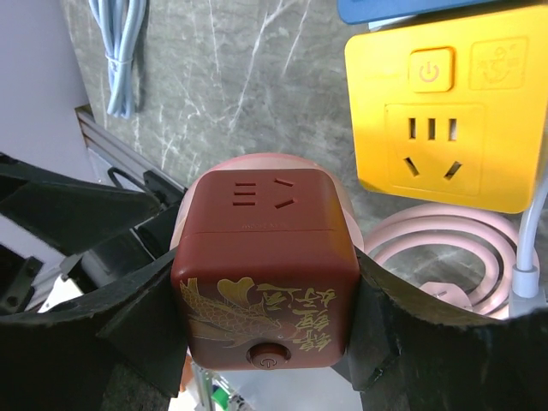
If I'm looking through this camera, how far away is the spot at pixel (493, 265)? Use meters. The camera is 0.205 meters from the spot at pixel (493, 265).
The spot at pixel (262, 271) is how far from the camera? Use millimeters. Close to 94 millimeters.
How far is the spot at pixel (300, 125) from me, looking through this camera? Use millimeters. 260 millimeters, roughly.
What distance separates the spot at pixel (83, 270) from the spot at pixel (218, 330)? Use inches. It's about 12.0 inches.
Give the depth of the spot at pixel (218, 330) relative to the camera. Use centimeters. I'd estimate 10.7 centimeters.
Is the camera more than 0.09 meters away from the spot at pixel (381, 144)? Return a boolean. True
